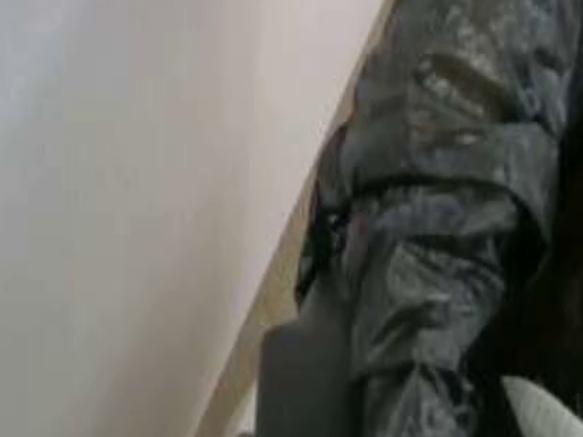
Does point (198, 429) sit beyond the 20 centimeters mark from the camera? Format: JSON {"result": true}
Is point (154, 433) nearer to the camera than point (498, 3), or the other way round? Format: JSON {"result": "point (498, 3)"}
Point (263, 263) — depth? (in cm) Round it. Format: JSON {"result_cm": 53}
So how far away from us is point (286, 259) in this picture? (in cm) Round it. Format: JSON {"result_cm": 56}
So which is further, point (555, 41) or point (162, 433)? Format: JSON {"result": "point (162, 433)"}
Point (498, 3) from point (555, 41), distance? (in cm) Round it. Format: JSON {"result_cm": 1}
